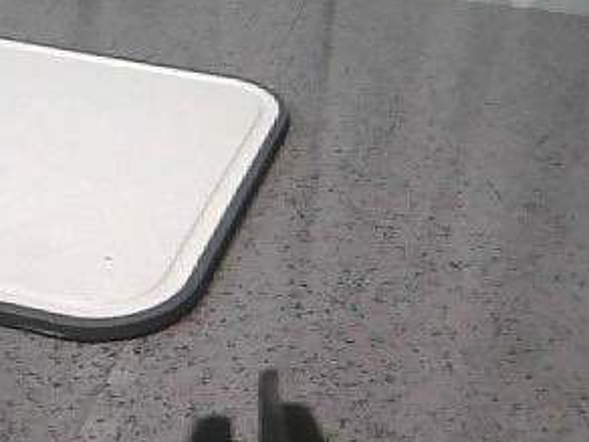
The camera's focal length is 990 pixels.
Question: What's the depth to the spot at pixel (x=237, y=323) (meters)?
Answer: 0.399 meters

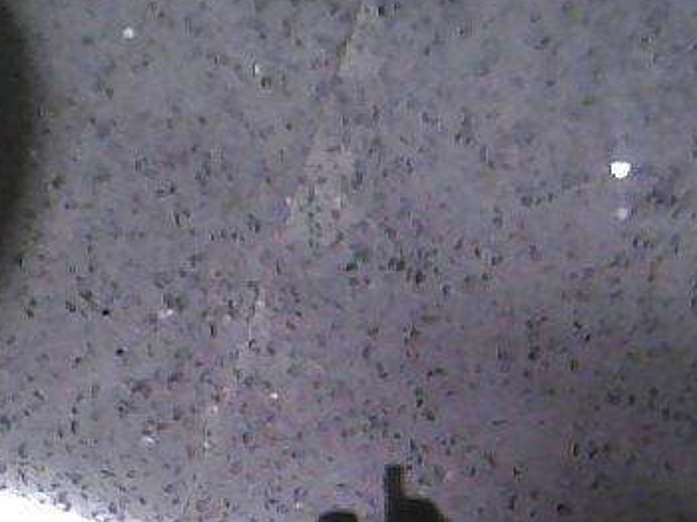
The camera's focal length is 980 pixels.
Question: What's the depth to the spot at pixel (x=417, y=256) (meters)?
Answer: 0.230 meters

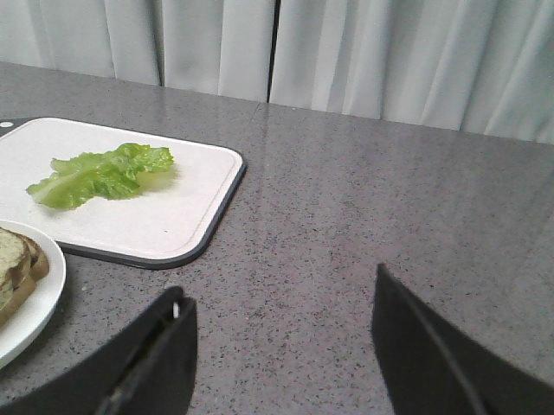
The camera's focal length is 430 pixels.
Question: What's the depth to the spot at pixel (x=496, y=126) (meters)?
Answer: 0.722 meters

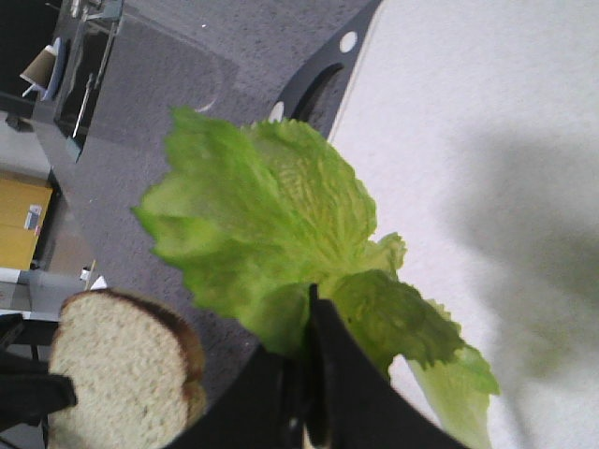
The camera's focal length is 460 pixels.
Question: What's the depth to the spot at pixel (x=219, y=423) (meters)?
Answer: 0.067 meters

